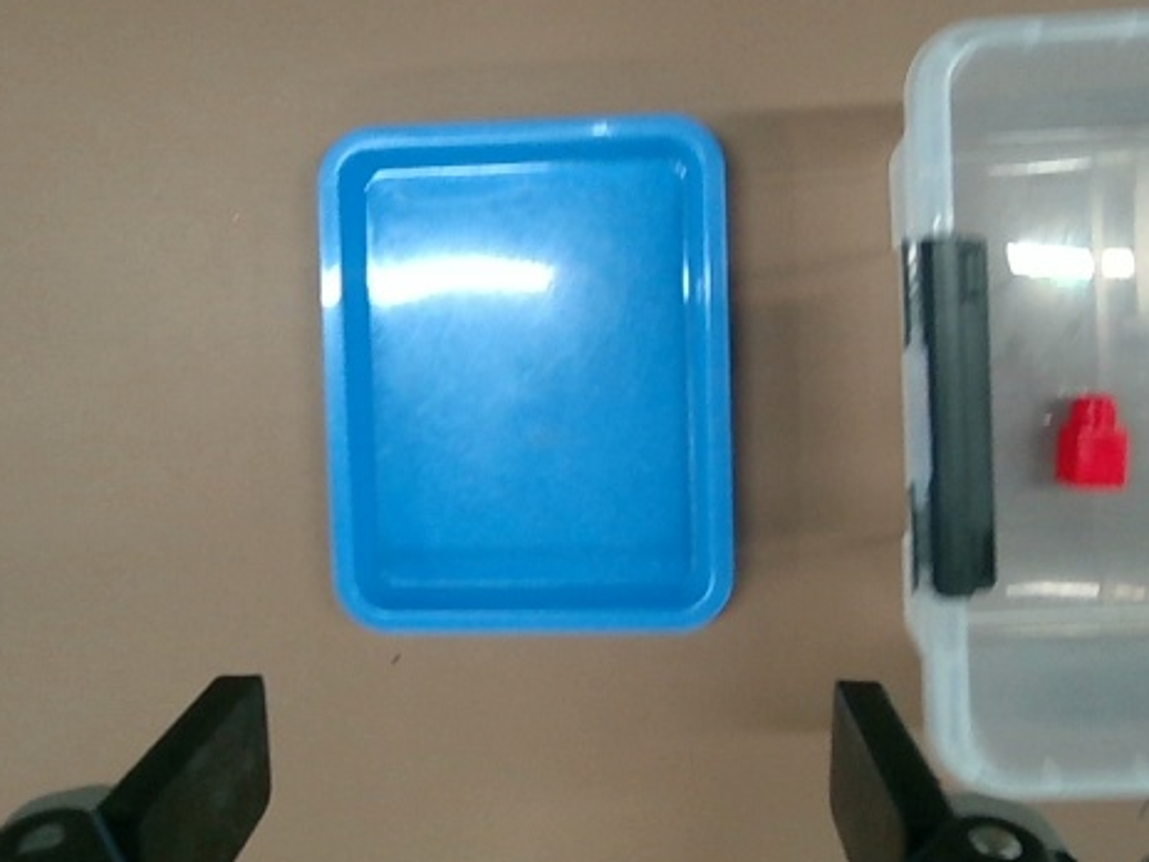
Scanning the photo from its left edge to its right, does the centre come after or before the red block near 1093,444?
Before.
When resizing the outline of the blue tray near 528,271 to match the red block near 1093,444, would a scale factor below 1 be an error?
No.
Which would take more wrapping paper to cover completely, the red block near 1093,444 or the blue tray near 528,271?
The blue tray.
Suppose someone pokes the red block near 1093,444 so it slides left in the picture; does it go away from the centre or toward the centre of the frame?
Toward the centre.
